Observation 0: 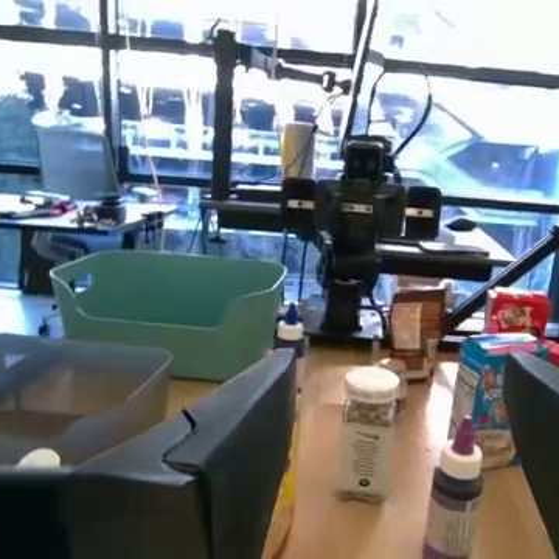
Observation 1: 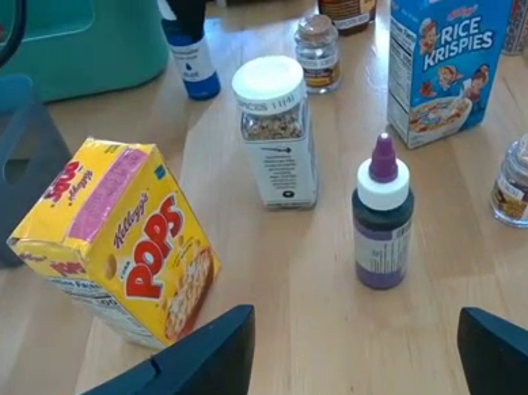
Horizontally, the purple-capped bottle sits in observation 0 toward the right.
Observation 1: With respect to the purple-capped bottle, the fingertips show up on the left side of the frame.
